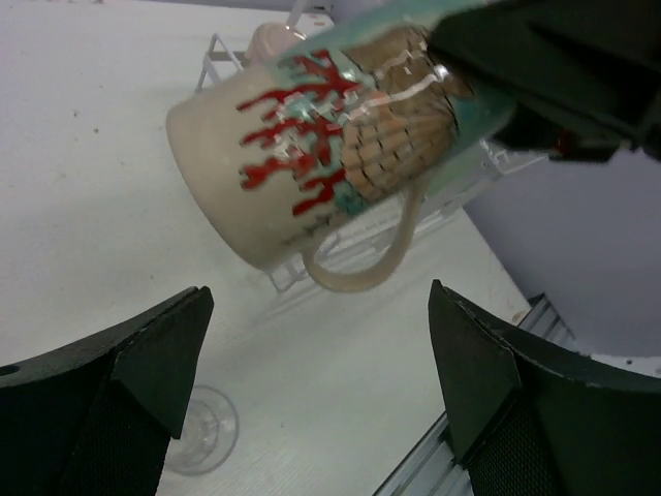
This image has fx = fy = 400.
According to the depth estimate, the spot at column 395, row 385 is 0.49m from the camera.
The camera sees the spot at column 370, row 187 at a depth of 0.17m.
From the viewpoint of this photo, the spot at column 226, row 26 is 0.63m away.
